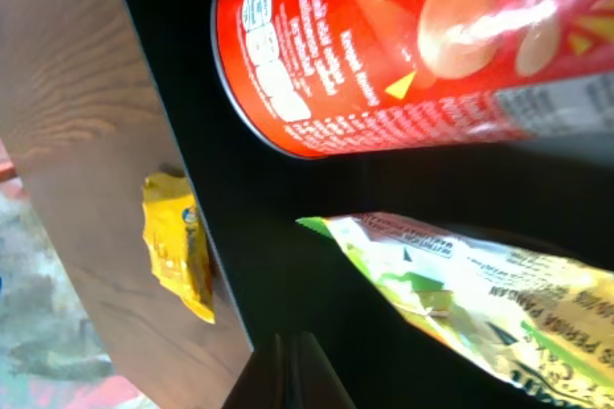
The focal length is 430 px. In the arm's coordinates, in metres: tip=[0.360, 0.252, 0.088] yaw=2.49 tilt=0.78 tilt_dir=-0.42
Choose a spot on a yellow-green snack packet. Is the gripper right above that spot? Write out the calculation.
Yellow-green snack packet: pixel (572, 332)
Going straight down, the gripper lands at: (423, 240)
Gap right in the picture ~ 0.044 m
Gap up in the picture ~ -0.007 m
Picture right, in the arm's axes = (cos(yaw), sin(yaw)) = (cos(2.49), sin(2.49)) = (-0.795, 0.606)
Picture up, in the arm's axes = (-sin(yaw), cos(yaw)) = (-0.606, -0.795)
Move = gap right * picture right + gap up * picture up = 0.044 * (-0.795, 0.606) + (-0.007) * (-0.606, -0.795) = (-0.031, 0.032) m
Target = tip + move = (0.360, 0.252) + (-0.031, 0.032) = (0.329, 0.284) m
Length of the move = sqrt((-0.031)**2 + 0.032**2) = 0.045 m
Lined up (within 0.02 m)? 0.045 >= 0.02, so no
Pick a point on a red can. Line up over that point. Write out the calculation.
Red can: pixel (375, 61)
Going straight down, the gripper lands at: (423, 240)
Gap right in the picture ~ -0.003 m
Gap up in the picture ~ 0.059 m
Picture right, in the arm's axes = (cos(yaw), sin(yaw)) = (cos(2.49), sin(2.49)) = (-0.795, 0.606)
Picture up, in the arm's axes = (-sin(yaw), cos(yaw)) = (-0.606, -0.795)
Move = gap right * picture right + gap up * picture up = -0.003 * (-0.795, 0.606) + 0.059 * (-0.606, -0.795) = (-0.033, -0.049) m
Target = tip + move = (0.360, 0.252) + (-0.033, -0.049) = (0.327, 0.203) m
Length of the move = sqrt((-0.033)**2 + (-0.049)**2) = 0.059 m
Lined up before the move (within 0.02 m)? 0.059 >= 0.02, so no
